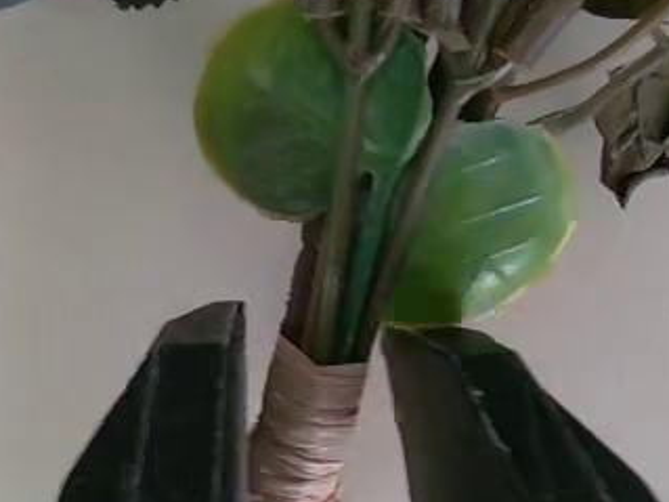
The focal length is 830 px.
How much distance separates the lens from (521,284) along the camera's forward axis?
101 mm

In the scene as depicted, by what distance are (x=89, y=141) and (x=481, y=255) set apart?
0.219ft

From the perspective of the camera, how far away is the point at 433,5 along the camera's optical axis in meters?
0.09

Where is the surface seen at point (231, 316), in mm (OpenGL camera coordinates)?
(-12, -7, -94)

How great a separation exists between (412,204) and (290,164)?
0.047 ft

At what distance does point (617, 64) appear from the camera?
0.13 meters

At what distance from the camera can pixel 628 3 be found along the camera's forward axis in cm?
11.8

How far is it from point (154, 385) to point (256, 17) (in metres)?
0.04

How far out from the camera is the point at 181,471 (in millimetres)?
66

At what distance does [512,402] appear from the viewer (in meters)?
0.08

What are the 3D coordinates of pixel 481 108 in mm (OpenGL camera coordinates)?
(17, 17, -99)

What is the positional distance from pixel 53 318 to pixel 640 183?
94 mm

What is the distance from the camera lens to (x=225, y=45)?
9.4cm

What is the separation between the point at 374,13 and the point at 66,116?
0.06 m

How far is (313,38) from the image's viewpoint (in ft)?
0.30

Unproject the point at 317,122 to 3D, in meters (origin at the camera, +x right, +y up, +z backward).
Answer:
(-0.002, 0.014, -0.091)

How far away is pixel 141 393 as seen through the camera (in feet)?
0.25
